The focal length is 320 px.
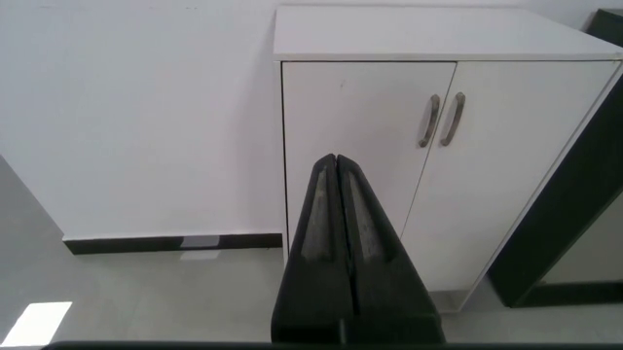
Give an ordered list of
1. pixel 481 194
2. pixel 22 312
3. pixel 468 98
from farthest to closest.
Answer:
pixel 22 312
pixel 481 194
pixel 468 98

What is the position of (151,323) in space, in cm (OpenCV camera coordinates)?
(-40.5, 36.7, 80.3)

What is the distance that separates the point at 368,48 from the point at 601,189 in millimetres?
547

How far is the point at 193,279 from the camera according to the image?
893 millimetres

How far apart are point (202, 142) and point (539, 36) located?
664 millimetres

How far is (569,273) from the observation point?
2.477 ft

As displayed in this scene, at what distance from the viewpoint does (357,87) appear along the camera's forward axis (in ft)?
1.399

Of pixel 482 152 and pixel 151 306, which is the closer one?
pixel 482 152

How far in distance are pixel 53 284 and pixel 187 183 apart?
0.494 m

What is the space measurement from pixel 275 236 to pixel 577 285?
80.9 centimetres

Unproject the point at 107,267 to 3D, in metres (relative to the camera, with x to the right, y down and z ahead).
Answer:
(-0.586, 0.255, 0.910)

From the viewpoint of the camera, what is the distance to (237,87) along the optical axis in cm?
65.3

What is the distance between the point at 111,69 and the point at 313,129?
17.34 inches

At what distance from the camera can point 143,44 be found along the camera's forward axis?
0.584 m

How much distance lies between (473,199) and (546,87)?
22.0cm

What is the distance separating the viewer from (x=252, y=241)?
96.0 cm

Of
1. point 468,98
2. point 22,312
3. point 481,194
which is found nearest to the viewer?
point 468,98

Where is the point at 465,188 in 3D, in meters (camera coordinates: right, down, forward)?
(0.277, 0.014, 0.561)

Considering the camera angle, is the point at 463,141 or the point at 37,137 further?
the point at 37,137

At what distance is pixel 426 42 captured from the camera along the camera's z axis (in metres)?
0.441

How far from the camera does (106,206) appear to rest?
83.7 cm

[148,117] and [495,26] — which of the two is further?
[148,117]

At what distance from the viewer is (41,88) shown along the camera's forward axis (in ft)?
2.045
